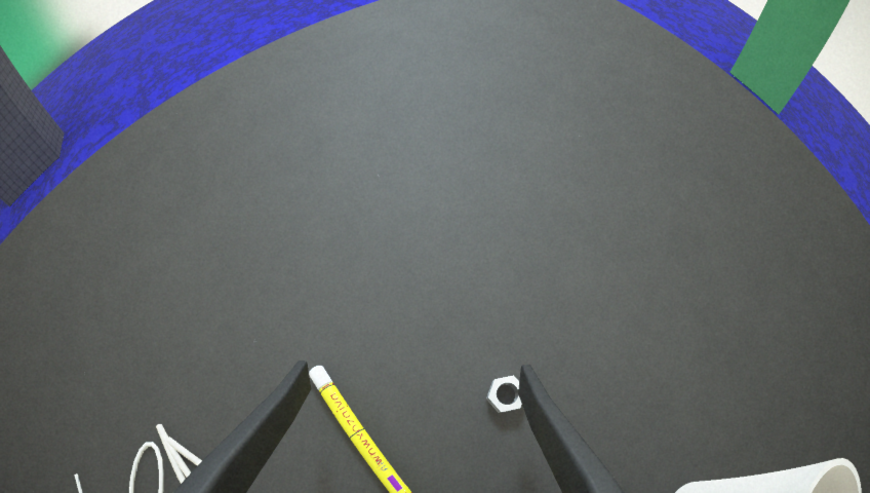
The camera is separated from the nut by 194 mm.
Between the pen and the point at (107,181), the end effector is closest to the pen.
Measured against the claw, the nut lies right.
In the wrist view, the vertical jog that puts the tool tip in line with the nut is 23 mm down.
Before approaching the point at (525,189), the arm must first move 79 mm right and 85 mm up.
Viewed through the wrist-mounted camera, the point at (123,182) is displaced vertically from the gripper's boresight by 106 mm up.
The axial distance from the jaws to the point at (123,182) is 145 mm.
Moving straight along its axis, the tool tip reaches the level of the point at (525,189) after 124 mm.
